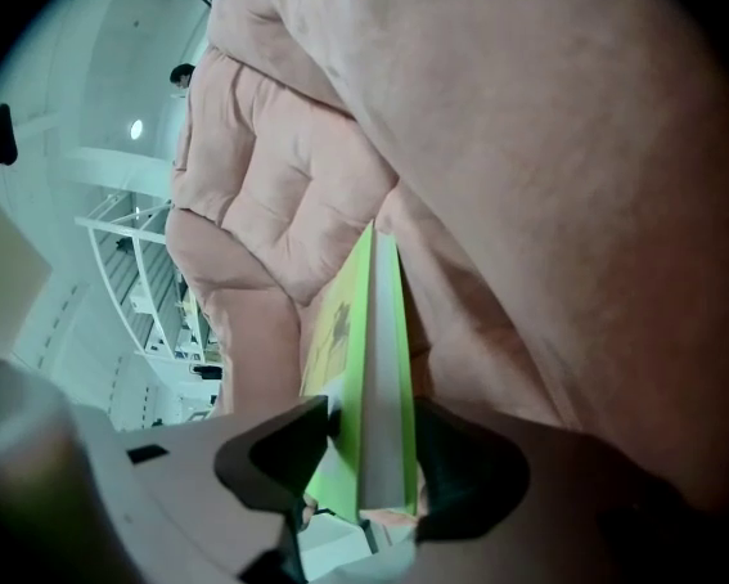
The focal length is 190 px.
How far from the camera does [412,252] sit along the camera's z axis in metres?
0.159

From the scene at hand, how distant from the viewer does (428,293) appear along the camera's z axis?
0.465 ft

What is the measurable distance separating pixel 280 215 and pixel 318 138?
16.1 cm

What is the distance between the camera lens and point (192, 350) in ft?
5.867

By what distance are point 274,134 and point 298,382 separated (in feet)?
1.337

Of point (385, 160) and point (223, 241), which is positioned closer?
point (385, 160)

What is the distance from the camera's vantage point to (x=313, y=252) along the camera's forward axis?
1.077 feet

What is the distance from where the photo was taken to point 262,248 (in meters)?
0.368

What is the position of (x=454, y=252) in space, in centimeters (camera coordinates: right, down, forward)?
(6.1, -2.7, 12.3)

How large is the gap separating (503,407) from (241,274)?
18.27 inches

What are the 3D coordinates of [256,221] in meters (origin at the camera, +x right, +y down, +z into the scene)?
(-0.210, -0.138, 0.345)

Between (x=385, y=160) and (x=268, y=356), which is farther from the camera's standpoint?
(x=268, y=356)

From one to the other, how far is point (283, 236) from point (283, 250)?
27 mm

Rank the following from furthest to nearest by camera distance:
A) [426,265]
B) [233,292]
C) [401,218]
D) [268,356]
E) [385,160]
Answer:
1. [233,292]
2. [268,356]
3. [385,160]
4. [401,218]
5. [426,265]

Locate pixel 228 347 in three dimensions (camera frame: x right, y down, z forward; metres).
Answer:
(-0.244, 0.097, 0.301)

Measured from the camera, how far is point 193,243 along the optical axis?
364 millimetres

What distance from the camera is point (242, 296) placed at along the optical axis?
1.202 feet

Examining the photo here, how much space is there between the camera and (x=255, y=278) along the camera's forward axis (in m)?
0.390

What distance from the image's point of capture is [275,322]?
1.167ft

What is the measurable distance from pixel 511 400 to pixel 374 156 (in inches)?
10.21

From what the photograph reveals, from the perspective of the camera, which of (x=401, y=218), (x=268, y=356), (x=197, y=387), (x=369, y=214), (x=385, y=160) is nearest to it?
(x=401, y=218)

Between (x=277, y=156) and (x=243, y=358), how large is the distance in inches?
13.28
